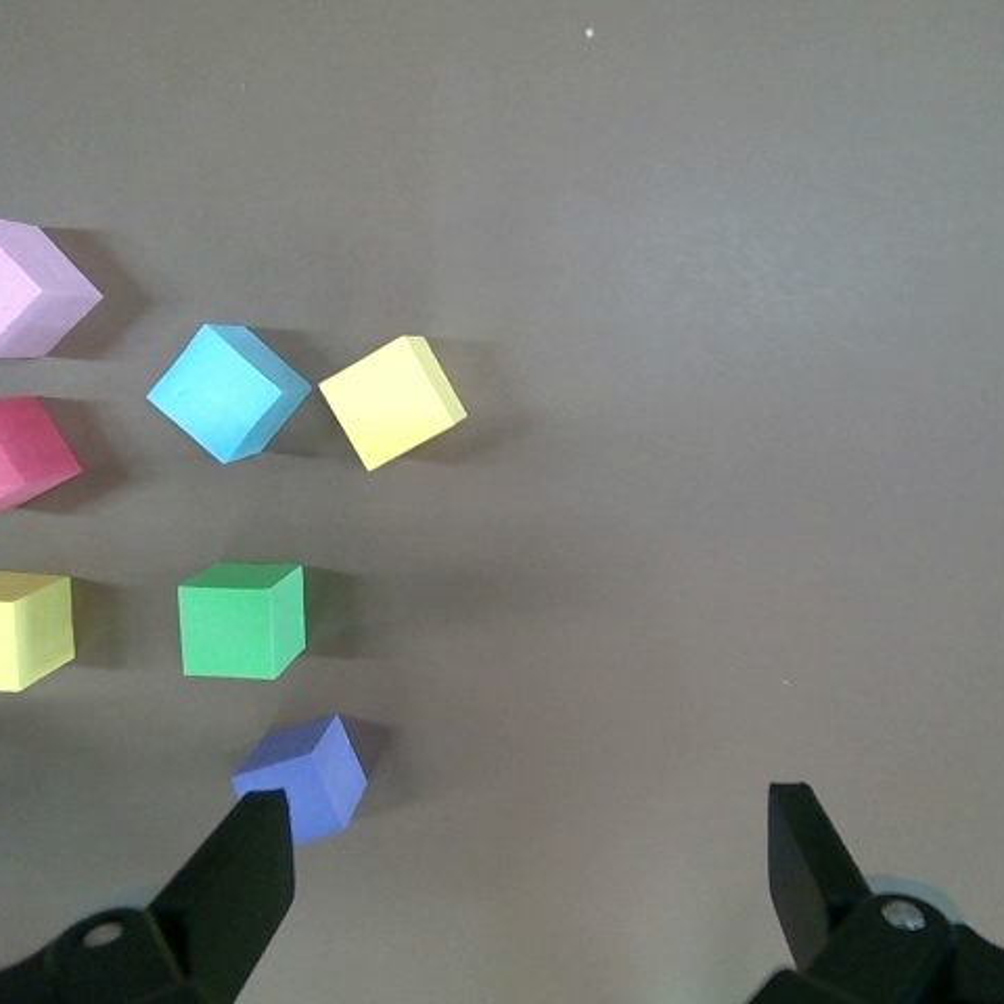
If a reach ended at the green cube seen at [241, 611] instead of the small matte yellow foam cube seen at [392, 398], which way must the arm go to fix it, left or right? right
If this photo were mirrored by mistake, on which side of the small matte yellow foam cube seen at [392, 398] would the green cube seen at [241, 611] appear, left or right? right
A caption banner slides in from one edge of the photo. From which edge, bottom or top, must it come to cover the small matte yellow foam cube seen at [392, 398] before the small matte periwinkle-purple cube seen at [308, 762]? top
If you cut the photo in half but wanted to keep the small matte periwinkle-purple cube seen at [308, 762], which half would you throw away, left or right? right
